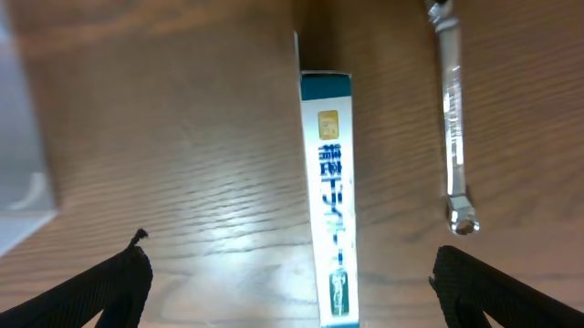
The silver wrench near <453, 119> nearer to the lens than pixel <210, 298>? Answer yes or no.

yes

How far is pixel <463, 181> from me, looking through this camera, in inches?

~8.0 inches

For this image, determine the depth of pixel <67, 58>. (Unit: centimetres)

~19.0 centimetres

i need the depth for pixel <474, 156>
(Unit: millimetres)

~201 millimetres

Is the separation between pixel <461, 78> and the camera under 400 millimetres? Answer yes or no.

yes

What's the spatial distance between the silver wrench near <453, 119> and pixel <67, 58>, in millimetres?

~251 millimetres

